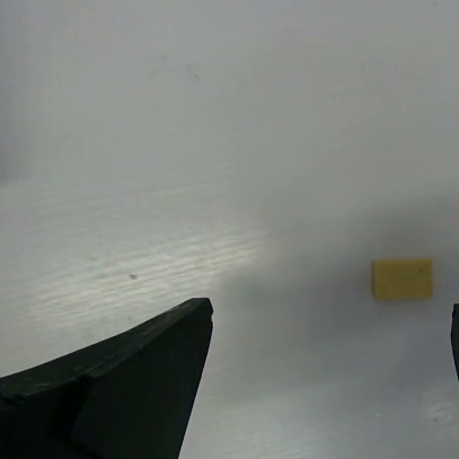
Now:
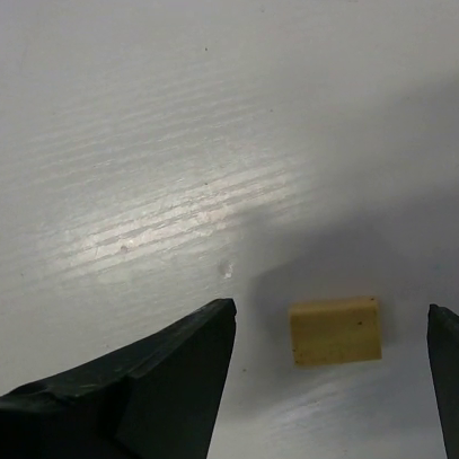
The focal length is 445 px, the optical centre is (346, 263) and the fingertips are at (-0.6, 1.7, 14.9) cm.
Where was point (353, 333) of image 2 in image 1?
[415, 276]
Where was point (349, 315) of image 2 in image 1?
[413, 265]
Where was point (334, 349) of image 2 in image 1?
[402, 286]
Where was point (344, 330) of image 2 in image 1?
[409, 274]
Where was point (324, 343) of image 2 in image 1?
[395, 282]
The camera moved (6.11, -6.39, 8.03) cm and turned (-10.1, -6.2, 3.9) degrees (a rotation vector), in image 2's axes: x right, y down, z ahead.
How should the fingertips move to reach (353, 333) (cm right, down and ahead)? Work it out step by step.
In image 1: (415, 276)
Lens distortion: small
Without the rotation = (415, 276) rotated by (10.1, 6.2, -3.9) degrees = (465, 190)
Parallax in y = 190 − 333 = -143 px
Pixels from centre = 190 − 263 = -73 px
Depth = (focal length × move down − pixels from centre × move ahead) / parallax = (445 × (-6.39) − (-73) × 8.03) / (-143) = (-2843.55 − (-586.19)) / (-143) = -2257.36 / (-143) = 15.8 cm
Right of the camera = (x − centre x) × depth / focal length = (353 − 346) × 15.8 / 445 = 0.2 cm
Down from the camera = (y − centre y) × depth / focal length = (333 − 263) × 15.8 / 445 = 2.5 cm
From the fingertips = (right, down, depth) − fingertips = (0.2, 2.5, 15.8) − (-0.6, 1.7, 14.9) = (0.8, 0.8, 0.9) cm
Between the fingers? maybe
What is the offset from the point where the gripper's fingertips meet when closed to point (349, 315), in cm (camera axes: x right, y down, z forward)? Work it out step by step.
In image 1: (413, 265)
Lens distortion: small
Without the rotation = (413, 265) rotated by (10.1, 6.2, -3.9) degrees = (462, 178)
Parallax in y = 178 − 315 = -137 px
Pixels from centre = 178 − 263 = -85 px
Depth = (focal length × move down − pixels from centre × move ahead) / parallax = (445 × (-6.39) − (-85) × 8.03) / (-137) = (-2843.55 − (-682.55)) / (-137) = -2161 / (-137) = 15.8 cm
Right of the camera = (x − centre x) × depth / focal length = (349 − 346) × 15.8 / 445 = 0.1 cm
Down from the camera = (y − centre y) × depth / focal length = (315 − 263) × 15.8 / 445 = 1.8 cm
From the fingertips = (right, down, depth) − fingertips = (0.1, 1.8, 15.8) − (-0.6, 1.7, 14.9) = (0.7, 0.1, 0.9) cm
Between the fingers? yes
